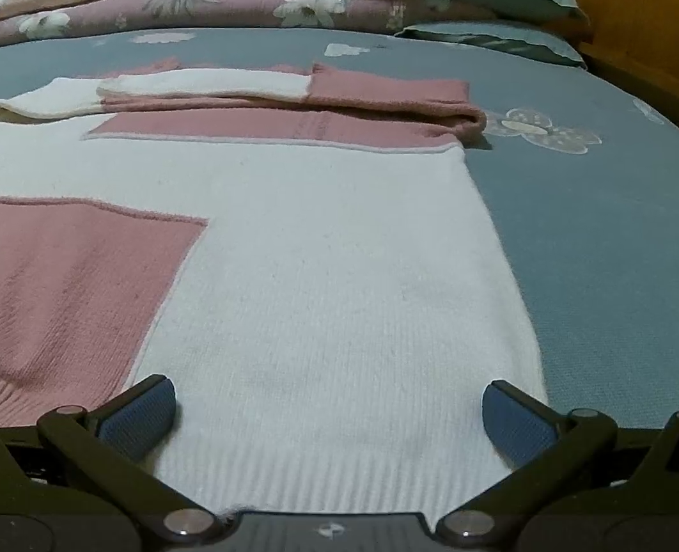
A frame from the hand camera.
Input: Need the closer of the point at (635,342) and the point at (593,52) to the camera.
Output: The point at (635,342).
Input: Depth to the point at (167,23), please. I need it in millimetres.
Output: 1009 mm.
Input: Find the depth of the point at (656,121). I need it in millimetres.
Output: 562 mm.
